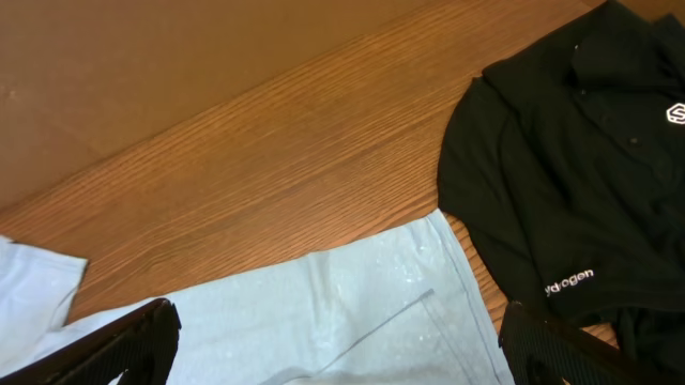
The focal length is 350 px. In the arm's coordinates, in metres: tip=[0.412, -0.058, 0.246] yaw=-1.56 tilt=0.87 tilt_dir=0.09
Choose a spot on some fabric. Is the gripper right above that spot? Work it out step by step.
Fabric: pixel (362, 313)
Where the gripper would land: (365, 342)
Gap right in the picture ≈ -0.003 m
Gap up in the picture ≈ 0.026 m
Picture right, in the arm's axes = (cos(yaw), sin(yaw)) = (cos(-1.56), sin(-1.56)) = (0.011, -1.000)
Picture up, in the arm's axes = (-sin(yaw), cos(yaw)) = (1.000, 0.011)
Move = gap right × picture right + gap up × picture up = -0.003 × (0.011, -1.000) + 0.026 × (1.000, 0.011) = (0.026, 0.003) m
New position = tip + move = (0.412, -0.058) + (0.026, 0.003) = (0.438, -0.055) m
Length of the move = √(0.026² + 0.003²) = 0.026 m
Lined up (within 0.02 m)? 0.026 ≥ 0.02, so no
